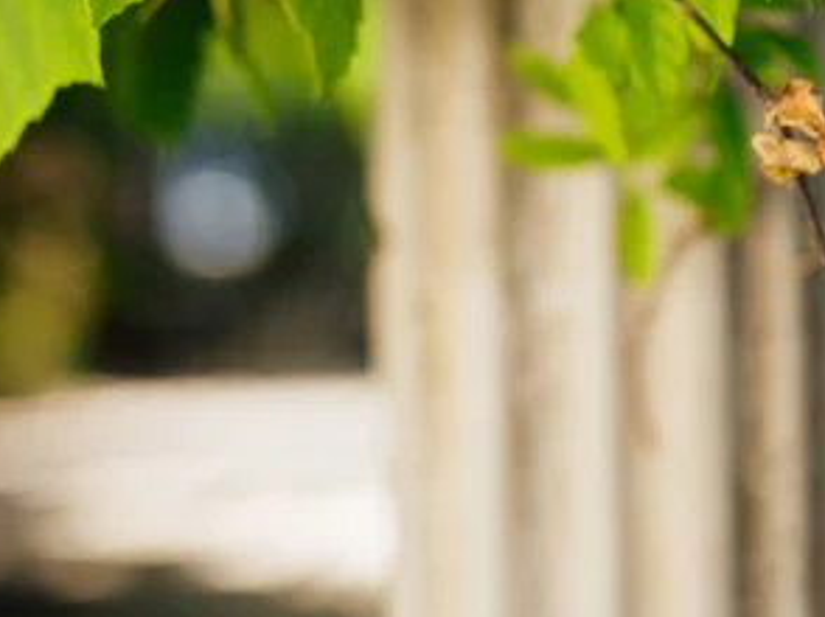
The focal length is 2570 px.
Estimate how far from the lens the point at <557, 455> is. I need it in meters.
1.010 m
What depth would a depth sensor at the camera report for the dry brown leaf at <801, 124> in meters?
0.748 m
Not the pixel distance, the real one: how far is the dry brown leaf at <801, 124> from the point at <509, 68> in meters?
0.282 m
